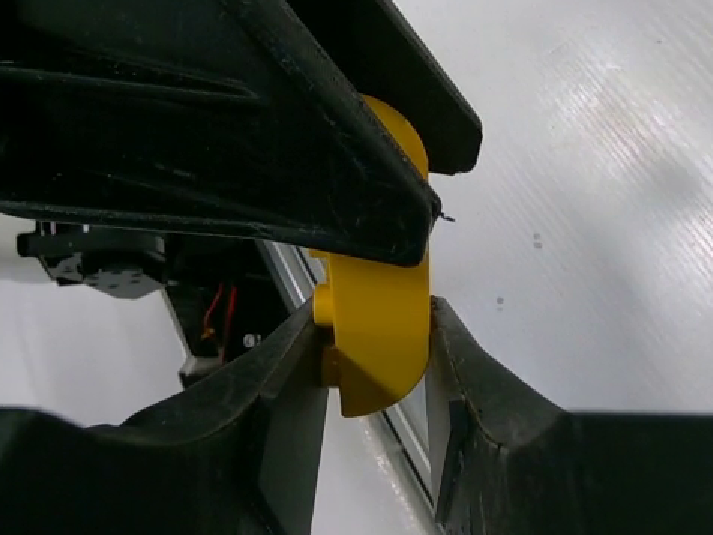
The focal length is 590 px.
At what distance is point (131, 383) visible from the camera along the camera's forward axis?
527mm

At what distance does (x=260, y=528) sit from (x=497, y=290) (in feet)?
0.920

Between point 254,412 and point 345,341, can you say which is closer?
point 254,412

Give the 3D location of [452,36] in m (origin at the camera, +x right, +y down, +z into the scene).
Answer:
(0.064, -0.153, 0.379)

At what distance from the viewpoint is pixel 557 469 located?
0.124 feet

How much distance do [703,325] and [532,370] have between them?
0.091 meters

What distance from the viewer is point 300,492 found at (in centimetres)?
11.0

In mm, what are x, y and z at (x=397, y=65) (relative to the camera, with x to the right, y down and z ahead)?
(9, -43, 124)

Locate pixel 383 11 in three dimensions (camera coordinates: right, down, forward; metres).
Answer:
(0.006, -0.053, 0.120)

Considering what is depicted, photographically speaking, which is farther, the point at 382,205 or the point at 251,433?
the point at 382,205

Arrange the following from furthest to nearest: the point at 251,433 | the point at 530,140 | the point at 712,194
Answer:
the point at 530,140 > the point at 712,194 > the point at 251,433

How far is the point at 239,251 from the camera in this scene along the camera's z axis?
44.5 centimetres

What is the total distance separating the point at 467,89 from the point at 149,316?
332 millimetres

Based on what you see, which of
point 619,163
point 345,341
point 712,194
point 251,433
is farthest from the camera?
point 619,163

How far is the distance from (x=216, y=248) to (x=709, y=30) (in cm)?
33.7

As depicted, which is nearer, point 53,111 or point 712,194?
point 53,111

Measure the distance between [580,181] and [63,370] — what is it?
1.664ft

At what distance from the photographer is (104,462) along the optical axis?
4.6 centimetres

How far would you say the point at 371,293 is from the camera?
119 millimetres

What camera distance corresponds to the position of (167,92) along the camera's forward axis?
9.7cm

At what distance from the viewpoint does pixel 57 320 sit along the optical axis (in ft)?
1.982

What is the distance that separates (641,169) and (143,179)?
0.276 meters

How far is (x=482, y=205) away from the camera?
354mm
